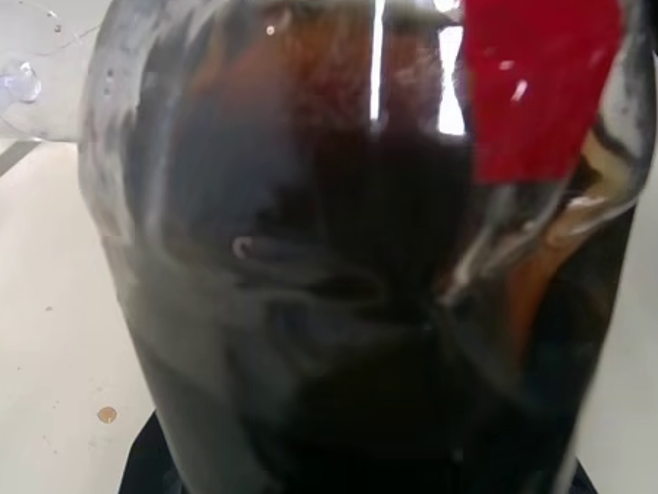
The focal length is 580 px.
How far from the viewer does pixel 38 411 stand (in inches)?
6.47

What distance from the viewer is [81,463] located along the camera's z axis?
0.152 meters

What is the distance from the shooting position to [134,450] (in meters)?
0.078

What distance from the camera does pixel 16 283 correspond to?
0.207 m

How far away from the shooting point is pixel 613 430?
16.3cm

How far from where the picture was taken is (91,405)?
167mm

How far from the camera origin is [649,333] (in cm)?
19.0

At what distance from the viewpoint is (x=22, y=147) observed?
27.6 cm

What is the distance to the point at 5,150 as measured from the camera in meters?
0.275
